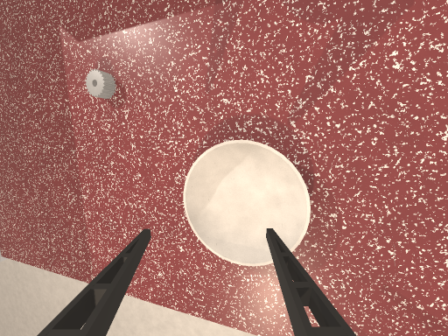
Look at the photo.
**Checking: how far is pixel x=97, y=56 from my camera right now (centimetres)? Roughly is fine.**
29 centimetres

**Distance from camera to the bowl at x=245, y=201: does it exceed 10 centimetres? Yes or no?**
yes

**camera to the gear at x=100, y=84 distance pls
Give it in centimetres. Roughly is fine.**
27 centimetres

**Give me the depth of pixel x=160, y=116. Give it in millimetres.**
264 millimetres

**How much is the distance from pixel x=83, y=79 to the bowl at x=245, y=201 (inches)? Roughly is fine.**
12 inches

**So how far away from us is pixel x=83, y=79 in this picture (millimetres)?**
300 millimetres

